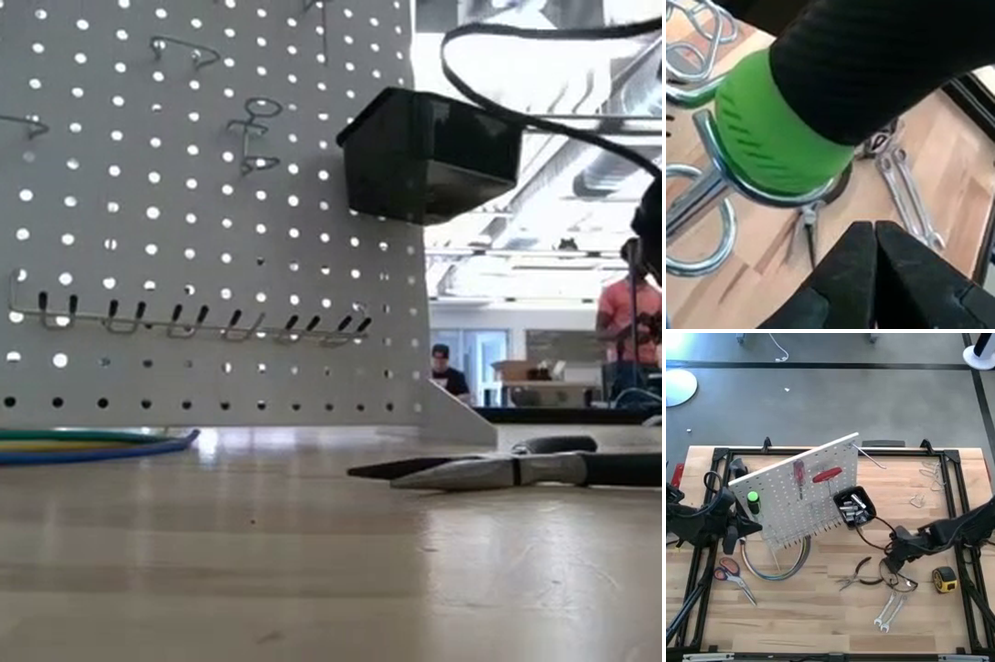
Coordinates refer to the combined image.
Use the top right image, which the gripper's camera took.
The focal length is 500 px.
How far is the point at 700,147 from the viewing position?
48.7 cm

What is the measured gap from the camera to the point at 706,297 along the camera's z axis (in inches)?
16.77

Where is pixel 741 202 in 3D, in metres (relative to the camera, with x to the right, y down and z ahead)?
(-0.087, 0.037, 0.487)

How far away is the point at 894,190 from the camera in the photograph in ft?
2.037

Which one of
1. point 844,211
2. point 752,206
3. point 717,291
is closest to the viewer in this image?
point 717,291

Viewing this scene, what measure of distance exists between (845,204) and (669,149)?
20.4 centimetres

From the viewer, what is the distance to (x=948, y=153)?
2.365 ft

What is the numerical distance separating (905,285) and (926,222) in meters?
0.560

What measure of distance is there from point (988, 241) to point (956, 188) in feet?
0.274

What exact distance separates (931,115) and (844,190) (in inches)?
9.44

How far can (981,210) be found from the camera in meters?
0.706

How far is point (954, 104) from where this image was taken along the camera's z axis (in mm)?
793

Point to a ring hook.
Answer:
(685,224)

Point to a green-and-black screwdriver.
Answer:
(801, 126)

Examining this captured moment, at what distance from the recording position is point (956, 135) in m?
0.755

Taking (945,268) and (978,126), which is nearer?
(945,268)

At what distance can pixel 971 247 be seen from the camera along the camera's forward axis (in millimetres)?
657

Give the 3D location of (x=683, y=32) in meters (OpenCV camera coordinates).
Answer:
(-0.156, -0.140, 0.524)
